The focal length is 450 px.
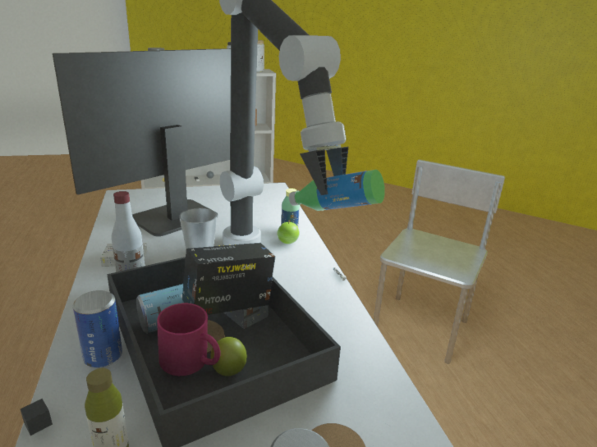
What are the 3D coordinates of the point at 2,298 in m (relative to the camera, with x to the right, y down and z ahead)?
(-1.638, 0.418, 2.474)

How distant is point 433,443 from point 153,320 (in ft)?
1.70

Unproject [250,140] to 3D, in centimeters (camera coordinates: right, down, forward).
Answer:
(-11.7, -20.0, 107.8)

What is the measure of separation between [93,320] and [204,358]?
7.59 inches

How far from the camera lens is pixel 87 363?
77.6 cm

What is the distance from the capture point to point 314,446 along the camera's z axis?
0.54 m

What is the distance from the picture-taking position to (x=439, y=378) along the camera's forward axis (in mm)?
2101

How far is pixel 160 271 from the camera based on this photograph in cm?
96.8

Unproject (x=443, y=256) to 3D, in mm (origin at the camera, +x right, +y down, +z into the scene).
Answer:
(707, 160, 2210)

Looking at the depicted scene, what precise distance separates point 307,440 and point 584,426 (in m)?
1.88

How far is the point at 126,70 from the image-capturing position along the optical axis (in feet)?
3.58

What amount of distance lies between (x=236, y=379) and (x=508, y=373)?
1.82m

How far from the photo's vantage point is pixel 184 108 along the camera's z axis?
1241mm

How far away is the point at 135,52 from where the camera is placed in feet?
3.58

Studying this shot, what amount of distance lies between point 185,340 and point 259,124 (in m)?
2.02

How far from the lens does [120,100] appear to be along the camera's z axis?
110.4cm

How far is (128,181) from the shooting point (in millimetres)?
1193

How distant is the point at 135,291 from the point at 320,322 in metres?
0.40
